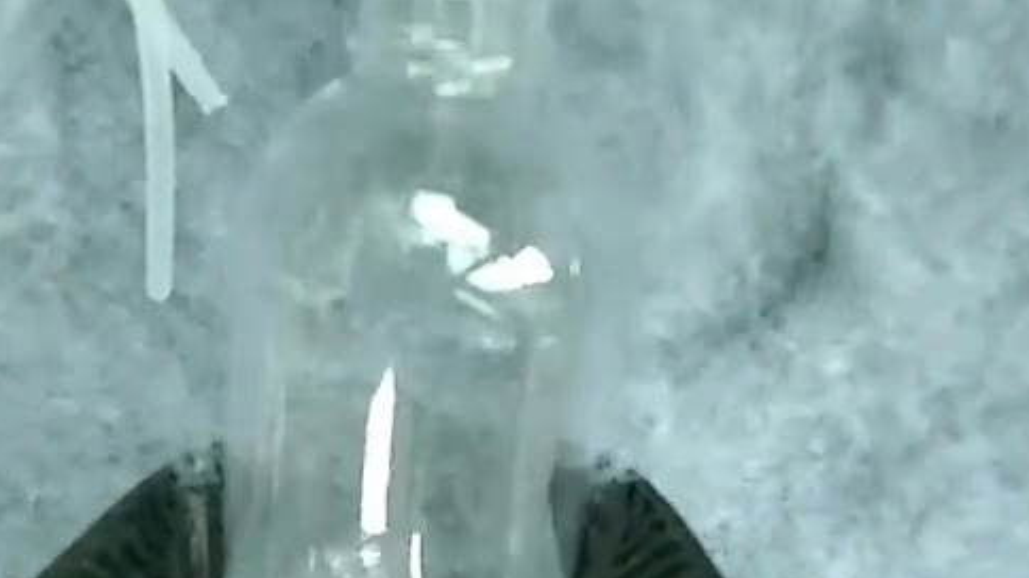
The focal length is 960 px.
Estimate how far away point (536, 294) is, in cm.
11.4
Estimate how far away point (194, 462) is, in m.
0.12
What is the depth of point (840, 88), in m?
0.11
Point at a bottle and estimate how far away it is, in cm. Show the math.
Position in the image: (409, 290)
Edges: (234, 362), (567, 377)
Span in the image = √((567 − 234)² + (377 − 362)²) = 333 px
True span ≈ 4.2 cm
Distance = focal length × true span / span in the image = 960 × 4.2 / 333 = 12.1 cm
